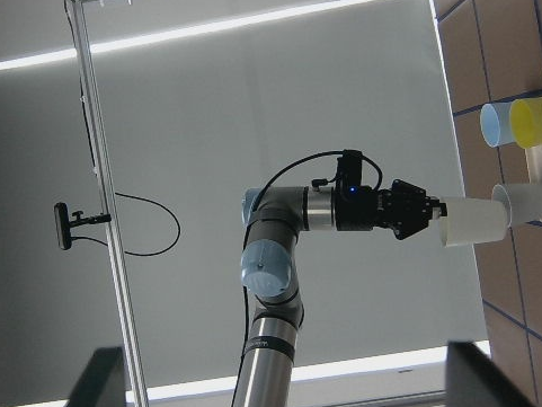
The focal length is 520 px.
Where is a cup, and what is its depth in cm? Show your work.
Pixel: (527, 203)
Endpoints: (523, 184), (525, 223)
Span in the image = √((525 - 523)² + (223 - 184)²) = 39 px
Real span ≈ 6.5 cm
Depth = focal length · real span / span in the image = 520 · 6.5 / 39 = 86.7 cm
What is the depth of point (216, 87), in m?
2.566
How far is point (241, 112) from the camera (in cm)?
255.5
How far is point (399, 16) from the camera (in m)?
2.474
